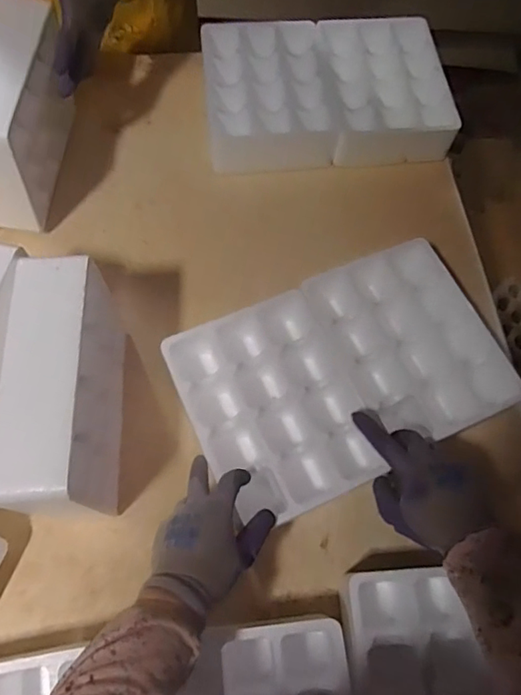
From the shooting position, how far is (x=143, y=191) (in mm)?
820

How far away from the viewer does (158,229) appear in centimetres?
78.6

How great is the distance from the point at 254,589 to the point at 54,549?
232 mm

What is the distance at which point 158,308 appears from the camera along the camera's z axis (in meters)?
0.73

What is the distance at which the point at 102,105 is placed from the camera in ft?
2.82

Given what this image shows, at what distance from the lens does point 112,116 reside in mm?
856

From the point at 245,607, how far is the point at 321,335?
32.3 centimetres

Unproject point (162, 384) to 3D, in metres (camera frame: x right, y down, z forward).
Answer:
(-0.128, 0.048, 0.685)

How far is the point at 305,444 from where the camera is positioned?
23.60 inches

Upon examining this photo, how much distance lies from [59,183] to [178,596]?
2.021 feet

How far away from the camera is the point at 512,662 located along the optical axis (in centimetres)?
38.9

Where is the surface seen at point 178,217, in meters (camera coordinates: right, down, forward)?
(-0.126, -0.198, 0.803)

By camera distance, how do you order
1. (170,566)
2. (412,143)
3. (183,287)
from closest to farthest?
(170,566) → (183,287) → (412,143)

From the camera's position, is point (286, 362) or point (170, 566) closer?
point (170, 566)

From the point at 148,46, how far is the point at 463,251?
0.65 metres

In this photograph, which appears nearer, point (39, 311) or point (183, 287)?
point (39, 311)

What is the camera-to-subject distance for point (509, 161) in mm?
2099

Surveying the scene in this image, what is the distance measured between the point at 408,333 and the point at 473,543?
0.31 metres

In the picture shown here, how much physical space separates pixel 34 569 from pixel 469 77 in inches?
94.54

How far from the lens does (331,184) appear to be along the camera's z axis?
0.84 meters

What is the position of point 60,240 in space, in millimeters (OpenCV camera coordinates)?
(-287, -153, 754)

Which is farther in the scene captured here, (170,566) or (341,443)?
(341,443)

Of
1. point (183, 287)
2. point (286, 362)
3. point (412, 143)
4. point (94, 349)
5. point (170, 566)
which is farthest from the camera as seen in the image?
point (412, 143)
